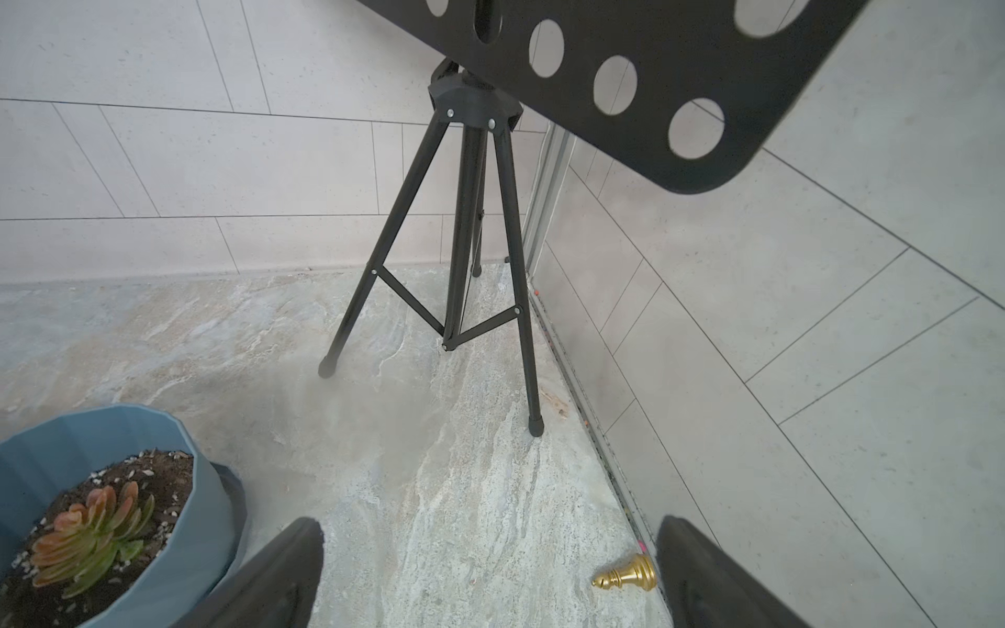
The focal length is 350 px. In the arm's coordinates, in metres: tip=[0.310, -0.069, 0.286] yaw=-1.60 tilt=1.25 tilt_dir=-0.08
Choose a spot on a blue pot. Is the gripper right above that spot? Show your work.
Blue pot: at (208, 490)
Where the gripper would land: below the picture
Gap right in the picture ~ -0.178 m
Gap up in the picture ~ 0.069 m
Picture right, in the arm's axes = (cos(yaw), sin(yaw)) = (cos(-1.60), sin(-1.60)) = (-0.029, -1.000)
Picture up, in the arm's axes = (-sin(yaw), cos(yaw)) = (1.000, -0.029)
Move = gap right * picture right + gap up * picture up = -0.178 * (-0.029, -1.000) + 0.069 * (1.000, -0.029) = (0.074, 0.176) m
New position = tip + move = (0.310, -0.069) + (0.074, 0.176) = (0.384, 0.107) m
Distance to move = sqrt(0.074**2 + 0.176**2) = 0.191 m
Lined up (within 0.02 m)? 0.191 >= 0.02, so no
